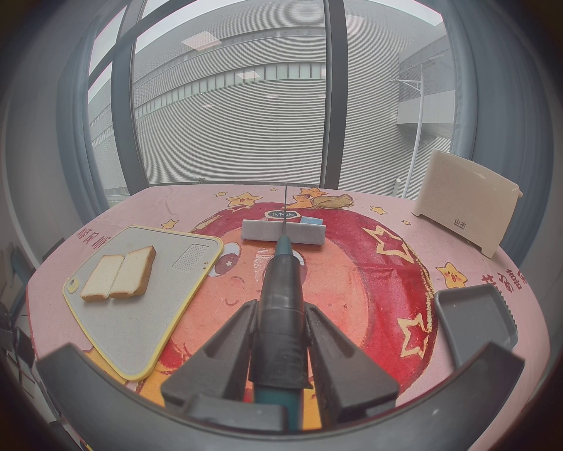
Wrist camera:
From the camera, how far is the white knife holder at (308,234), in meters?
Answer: The camera is 0.202 meters from the white knife holder at (308,234).
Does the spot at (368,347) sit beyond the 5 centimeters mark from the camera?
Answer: Yes
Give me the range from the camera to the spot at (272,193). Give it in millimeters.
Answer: 386 millimeters or so.
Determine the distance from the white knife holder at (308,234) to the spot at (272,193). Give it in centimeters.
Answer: Approximately 21.4 centimeters.
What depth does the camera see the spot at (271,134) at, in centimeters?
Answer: Maybe 74.1 centimeters.
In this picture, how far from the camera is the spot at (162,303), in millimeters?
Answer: Close to 123 millimeters.
